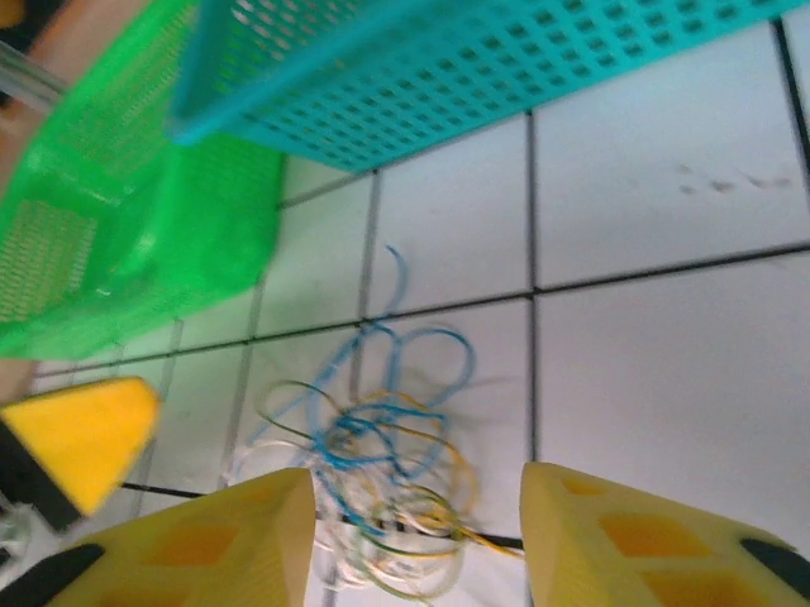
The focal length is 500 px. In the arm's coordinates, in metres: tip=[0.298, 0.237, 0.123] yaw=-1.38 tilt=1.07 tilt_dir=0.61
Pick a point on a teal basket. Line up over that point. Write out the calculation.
Teal basket: pixel (349, 85)
Where the gripper would land: (609, 520)
Error right in the picture ~ -0.051 m
Error up in the picture ~ 0.175 m
Picture right, in the arm's axes = (cos(yaw), sin(yaw)) = (cos(-1.38), sin(-1.38)) = (0.190, -0.982)
Picture up, in the arm's axes = (-sin(yaw), cos(yaw)) = (0.982, 0.190)
Move = error right * picture right + error up * picture up = -0.051 * (0.190, -0.982) + 0.175 * (0.982, 0.190) = (0.162, 0.083) m
New position = tip + move = (0.298, 0.237) + (0.162, 0.083) = (0.460, 0.320) m
Distance to move = sqrt(0.162**2 + 0.083**2) = 0.182 m
Lined up to begin with (within 0.02 m)? 0.182 >= 0.02, so no
